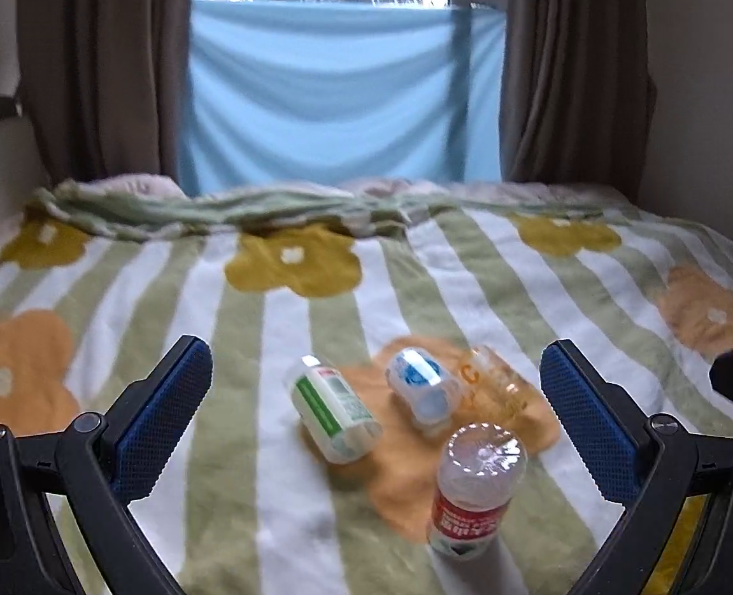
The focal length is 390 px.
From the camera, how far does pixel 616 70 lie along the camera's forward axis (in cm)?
98.1

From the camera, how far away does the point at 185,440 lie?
370 mm

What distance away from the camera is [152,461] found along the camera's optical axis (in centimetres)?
7.9

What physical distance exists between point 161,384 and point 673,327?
0.694m

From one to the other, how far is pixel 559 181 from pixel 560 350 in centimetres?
131.0

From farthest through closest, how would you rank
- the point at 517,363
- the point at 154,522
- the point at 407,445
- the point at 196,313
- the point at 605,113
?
the point at 605,113 → the point at 196,313 → the point at 517,363 → the point at 407,445 → the point at 154,522

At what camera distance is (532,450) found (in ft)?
1.196

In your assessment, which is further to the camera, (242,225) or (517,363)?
(242,225)

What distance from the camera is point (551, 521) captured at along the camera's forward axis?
28.8cm

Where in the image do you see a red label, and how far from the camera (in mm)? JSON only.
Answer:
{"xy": [469, 520], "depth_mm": 245}

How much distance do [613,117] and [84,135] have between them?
174.4 centimetres

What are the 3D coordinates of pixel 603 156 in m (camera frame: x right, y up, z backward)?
(0.848, 0.469, -1.149)

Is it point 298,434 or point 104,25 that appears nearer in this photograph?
point 298,434

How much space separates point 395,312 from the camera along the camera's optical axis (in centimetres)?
59.6

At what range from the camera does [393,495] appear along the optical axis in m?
0.335

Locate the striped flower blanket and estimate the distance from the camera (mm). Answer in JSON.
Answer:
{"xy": [263, 539], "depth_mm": 281}

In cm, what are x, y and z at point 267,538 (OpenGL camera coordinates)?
(-8.4, -21.0, -28.2)

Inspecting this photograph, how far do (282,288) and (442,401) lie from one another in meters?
0.331

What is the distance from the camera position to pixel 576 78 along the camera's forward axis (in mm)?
992
